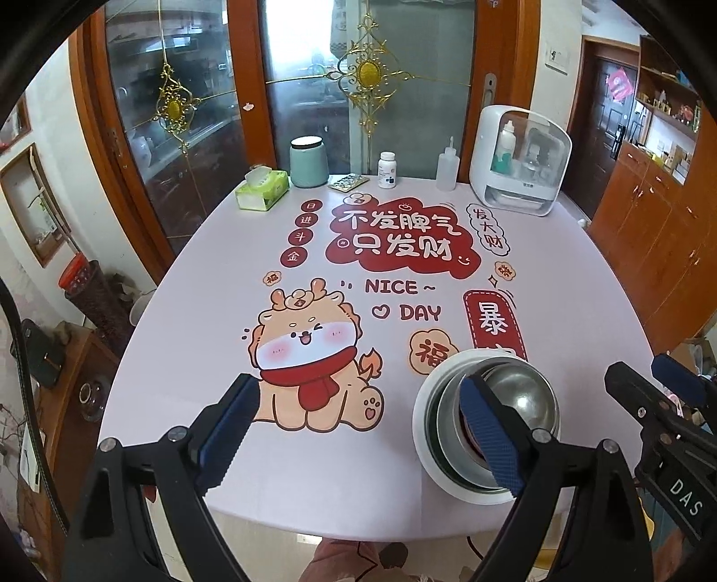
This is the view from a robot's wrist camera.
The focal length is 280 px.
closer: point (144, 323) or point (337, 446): point (337, 446)
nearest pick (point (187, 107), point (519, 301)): point (519, 301)
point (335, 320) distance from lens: 44.4 centimeters
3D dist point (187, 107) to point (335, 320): 91.8 centimeters
